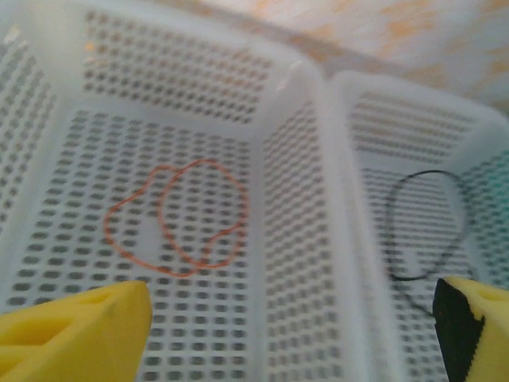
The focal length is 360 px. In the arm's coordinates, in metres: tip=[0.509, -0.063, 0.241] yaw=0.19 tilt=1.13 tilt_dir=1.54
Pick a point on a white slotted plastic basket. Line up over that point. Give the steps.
White slotted plastic basket: at (401, 127)
Going straight down, the gripper lands at: (169, 376)
Offset right in the image ~ 0.211 m
Offset up in the image ~ 0.258 m
Image right, in the arm's axes = (cos(yaw), sin(yaw)) = (cos(0.19), sin(0.19)) = (0.982, 0.189)
Image up, in the arm's axes = (-sin(yaw), cos(yaw)) = (-0.189, 0.982)
Move = offset right * image right + offset up * image up = 0.211 * (0.982, 0.189) + 0.258 * (-0.189, 0.982) = (0.158, 0.293) m
Goal = tip + move = (0.509, -0.063) + (0.158, 0.293) = (0.667, 0.230) m
Length of the move = sqrt(0.158**2 + 0.293**2) = 0.333 m
Lined up already (within 0.02 m)? 0.333 >= 0.02, so no
